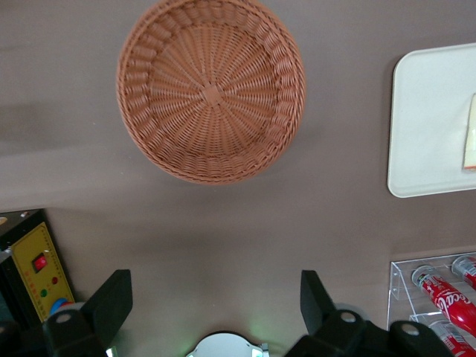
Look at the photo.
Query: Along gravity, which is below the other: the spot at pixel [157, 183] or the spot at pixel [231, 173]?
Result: spot at pixel [157, 183]
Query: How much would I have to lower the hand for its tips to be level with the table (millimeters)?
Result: 386
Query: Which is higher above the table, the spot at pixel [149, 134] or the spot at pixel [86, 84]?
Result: spot at pixel [149, 134]
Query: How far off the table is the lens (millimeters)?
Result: 522
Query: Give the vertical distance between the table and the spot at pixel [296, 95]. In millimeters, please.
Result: 56
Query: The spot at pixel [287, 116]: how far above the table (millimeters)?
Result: 43
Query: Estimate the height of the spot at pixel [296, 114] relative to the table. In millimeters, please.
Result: 59
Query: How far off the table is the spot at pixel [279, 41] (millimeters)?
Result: 50
